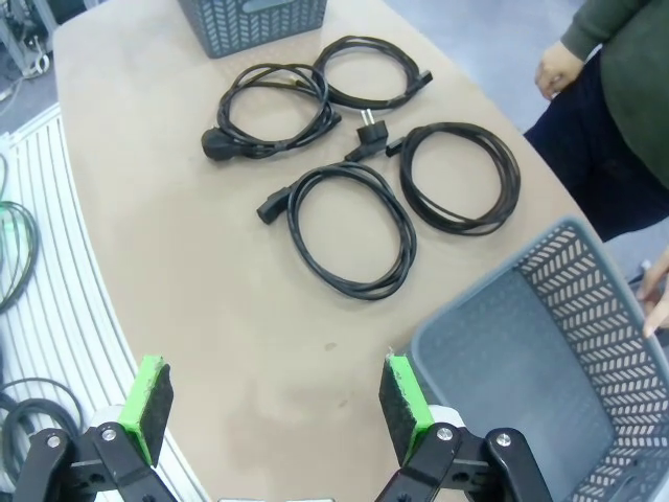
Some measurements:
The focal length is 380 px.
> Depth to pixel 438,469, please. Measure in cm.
roughly 7 centimeters
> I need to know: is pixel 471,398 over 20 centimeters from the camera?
yes
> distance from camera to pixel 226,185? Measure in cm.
roughly 43 centimeters
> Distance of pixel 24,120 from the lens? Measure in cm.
roughly 150 centimeters
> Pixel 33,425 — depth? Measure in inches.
roughly 17 inches
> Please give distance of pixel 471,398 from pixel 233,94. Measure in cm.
roughly 47 centimeters
